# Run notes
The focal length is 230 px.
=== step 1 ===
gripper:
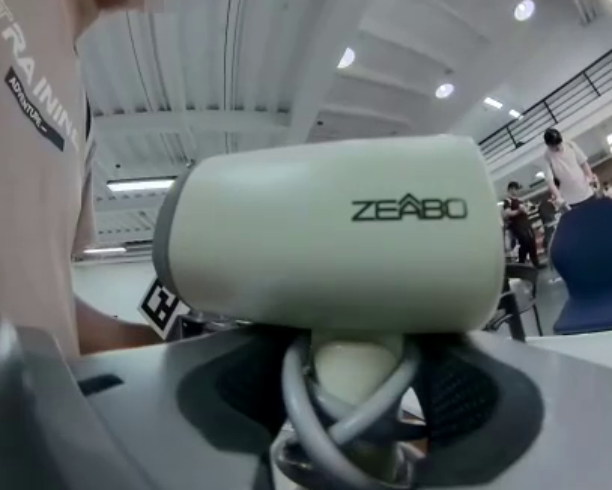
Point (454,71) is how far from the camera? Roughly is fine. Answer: approximately 456cm
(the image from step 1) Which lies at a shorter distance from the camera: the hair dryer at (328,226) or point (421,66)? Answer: the hair dryer at (328,226)
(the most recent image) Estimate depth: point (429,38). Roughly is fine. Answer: approximately 357cm
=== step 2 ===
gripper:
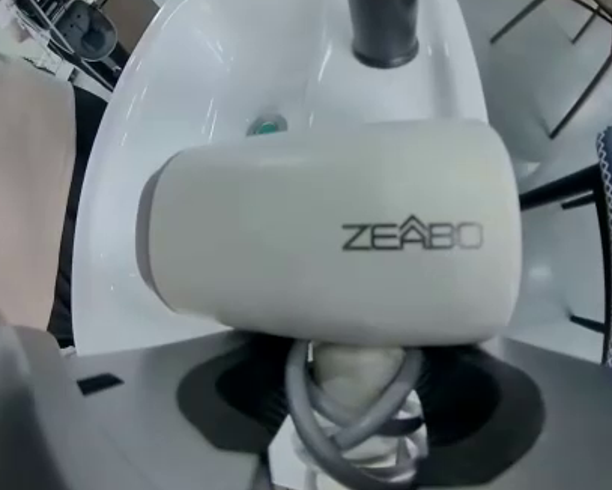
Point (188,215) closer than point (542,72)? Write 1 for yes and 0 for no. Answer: 1
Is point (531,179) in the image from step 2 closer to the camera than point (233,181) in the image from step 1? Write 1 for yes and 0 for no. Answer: 0
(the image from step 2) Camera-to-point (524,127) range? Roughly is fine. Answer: approximately 46cm
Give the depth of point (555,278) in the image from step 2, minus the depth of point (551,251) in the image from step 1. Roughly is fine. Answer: -24cm
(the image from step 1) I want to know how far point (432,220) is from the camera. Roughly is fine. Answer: approximately 6cm
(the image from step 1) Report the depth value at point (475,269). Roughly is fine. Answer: approximately 5cm
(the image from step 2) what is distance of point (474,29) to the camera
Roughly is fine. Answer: approximately 49cm
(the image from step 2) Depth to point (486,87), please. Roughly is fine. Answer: approximately 50cm
